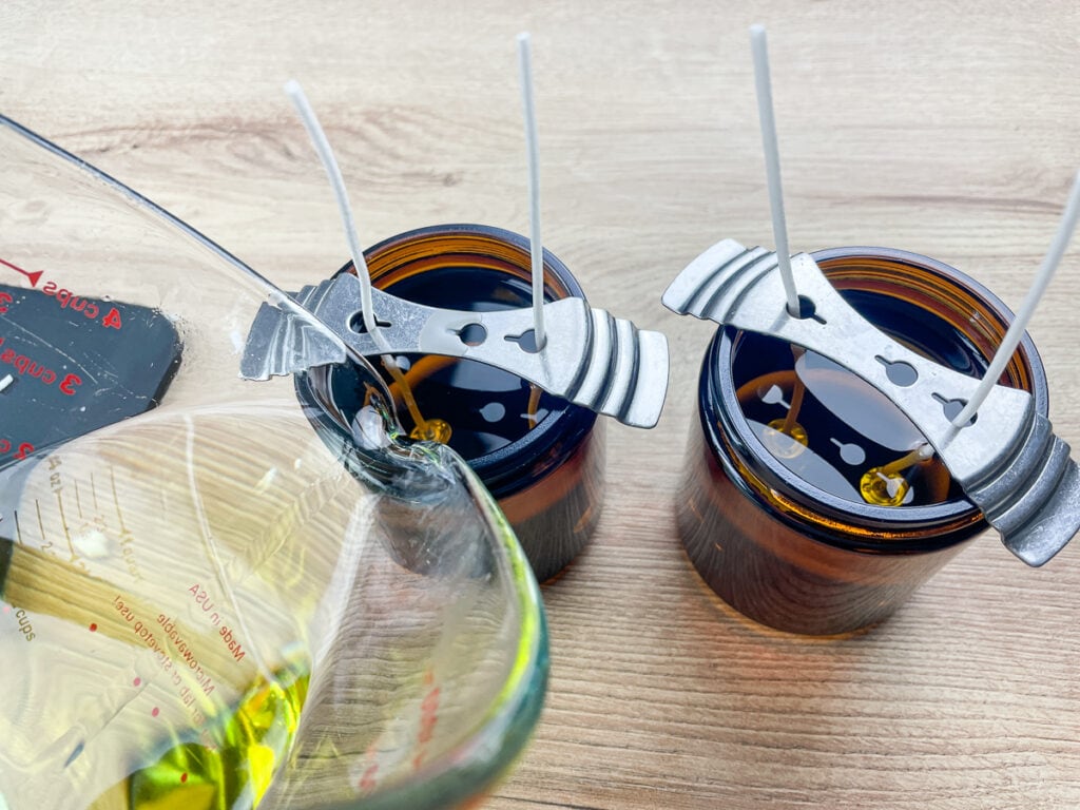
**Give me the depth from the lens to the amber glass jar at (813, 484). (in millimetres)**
328 millimeters

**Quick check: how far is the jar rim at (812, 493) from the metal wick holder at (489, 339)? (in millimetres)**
80 millimeters

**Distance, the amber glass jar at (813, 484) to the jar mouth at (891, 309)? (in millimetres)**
58 millimeters

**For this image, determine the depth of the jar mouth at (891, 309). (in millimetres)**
358 millimeters

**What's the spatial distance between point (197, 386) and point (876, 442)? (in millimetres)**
165 millimeters

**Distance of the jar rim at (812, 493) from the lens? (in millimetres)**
313 millimeters

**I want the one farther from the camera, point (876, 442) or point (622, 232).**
Point (622, 232)

